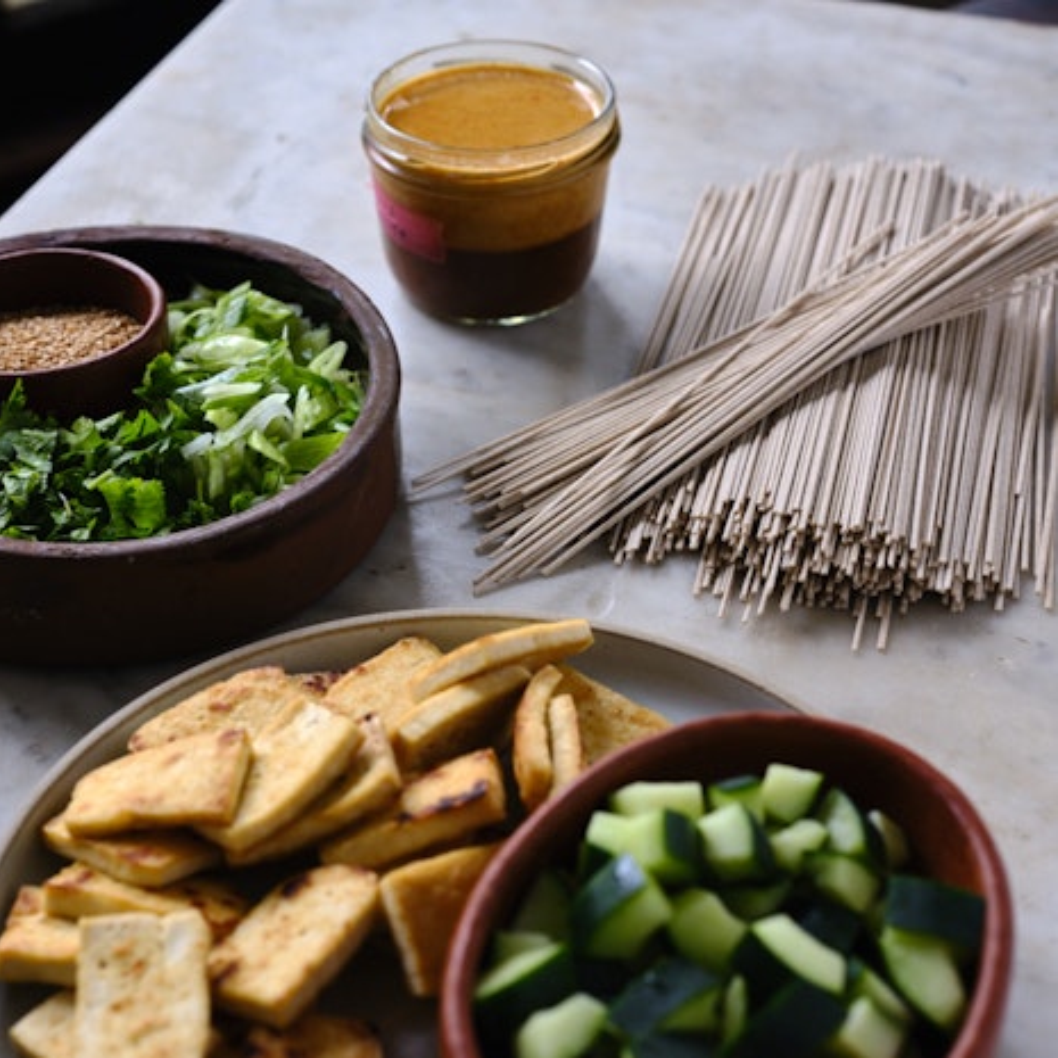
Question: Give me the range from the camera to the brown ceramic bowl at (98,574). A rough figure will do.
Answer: Approx. 0.76 meters.

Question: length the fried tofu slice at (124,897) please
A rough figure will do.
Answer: Approx. 0.06 meters.

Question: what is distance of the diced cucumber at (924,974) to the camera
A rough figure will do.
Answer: Approx. 0.62 meters.

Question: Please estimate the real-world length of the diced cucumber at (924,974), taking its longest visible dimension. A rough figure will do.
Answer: Approx. 0.03 meters.

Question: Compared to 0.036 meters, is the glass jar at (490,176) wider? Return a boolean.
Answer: True

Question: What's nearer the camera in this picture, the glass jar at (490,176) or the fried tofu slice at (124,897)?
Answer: The fried tofu slice.

